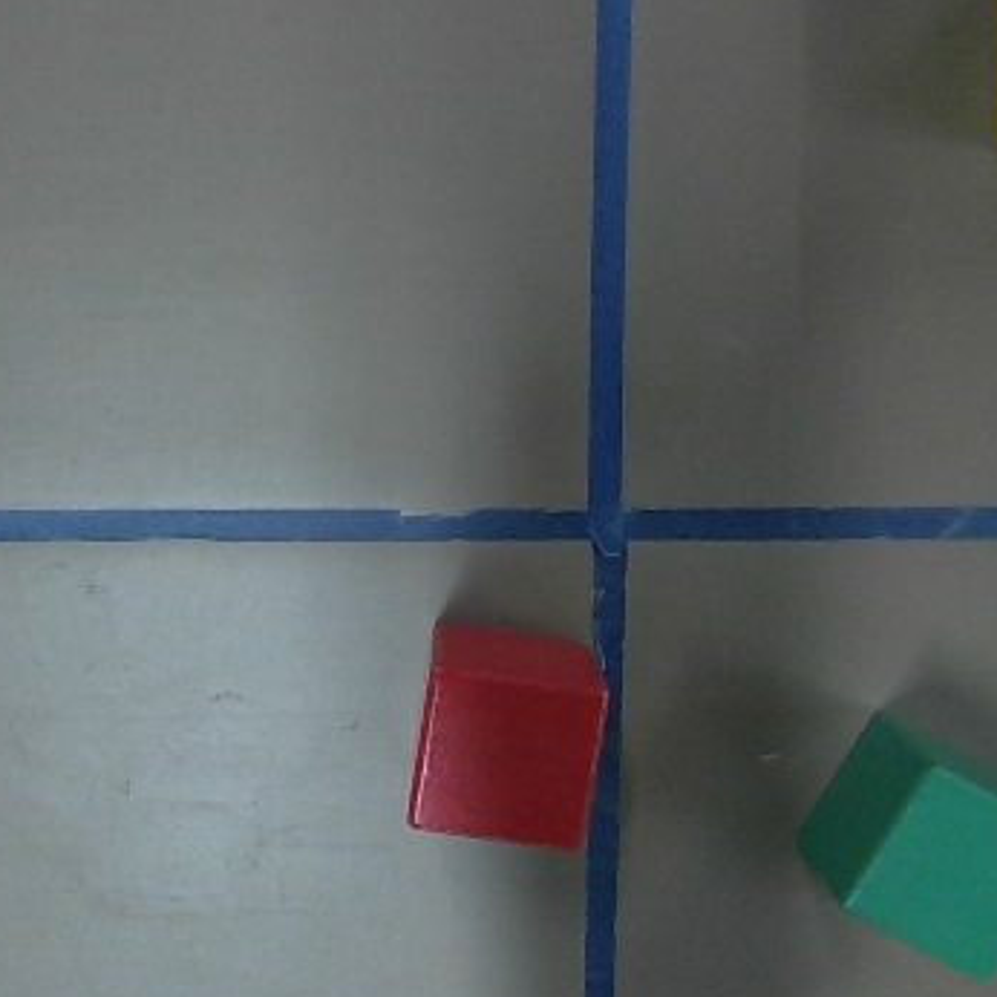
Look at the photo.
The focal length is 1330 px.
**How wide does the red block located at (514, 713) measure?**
Best guess: 5.1 cm.

